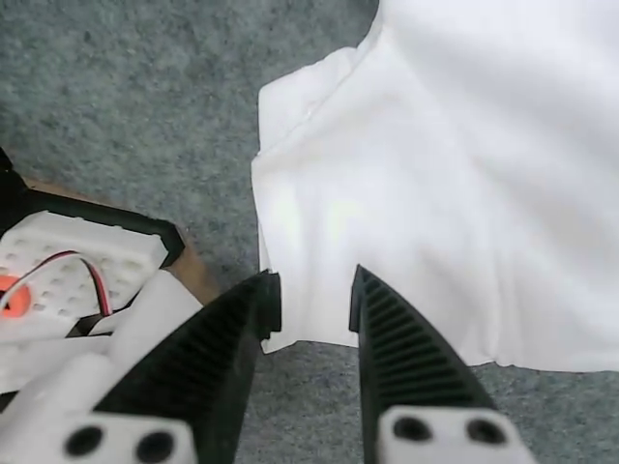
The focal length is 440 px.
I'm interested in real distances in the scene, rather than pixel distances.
[request] Tell me how far it is between point x=521, y=329 and point x=223, y=37. Reply in plain English.
[reply] From point x=521, y=329 to point x=223, y=37 it is 153 millimetres.
[request] Please report the distance between the lens and point x=223, y=37. Reply in plain English.
[reply] The z-distance from the camera to point x=223, y=37 is 142 millimetres.
[request] Which of these is closer to the viewer: point x=521, y=329 or point x=69, y=25? Reply in plain English.
[reply] Of point x=521, y=329 and point x=69, y=25, the camera is closer to point x=69, y=25.
[request] Point x=72, y=109 is how far from point x=233, y=217? Reply in plain English.
[reply] Between point x=233, y=217 and point x=72, y=109, the distance is 69 millimetres.
[request] Point x=233, y=217 is how far from the camera? Reply in plain English.
[reply] Point x=233, y=217 appears at a camera distance of 174 millimetres.
[request] which one closer to camera, point x=67, y=262 or point x=545, y=419? Reply in plain English.
[reply] For point x=67, y=262 versus point x=545, y=419, closer to the camera is point x=67, y=262.
[request] Work out how far point x=72, y=109 is from the camera's viewpoint. Reply in plain English.
[reply] Point x=72, y=109 has a depth from the camera of 157 millimetres.
[request] How far apart, point to point, are point x=545, y=419 and point x=67, y=262? Reply in plain English.
[reply] Straight-line distance, point x=545, y=419 to point x=67, y=262: 230 millimetres.
